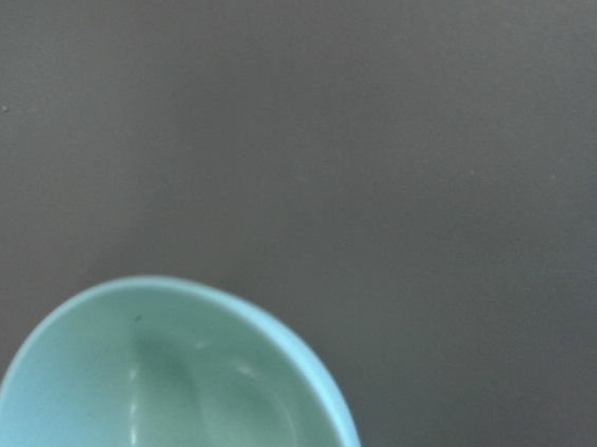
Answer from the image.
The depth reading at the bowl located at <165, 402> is 20.0 centimetres.
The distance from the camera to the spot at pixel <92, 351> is 18.3 centimetres.
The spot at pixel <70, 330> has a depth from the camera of 17.3 centimetres.
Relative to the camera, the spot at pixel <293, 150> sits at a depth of 21.1 centimetres.
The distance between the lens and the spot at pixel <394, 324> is 18.8 centimetres.
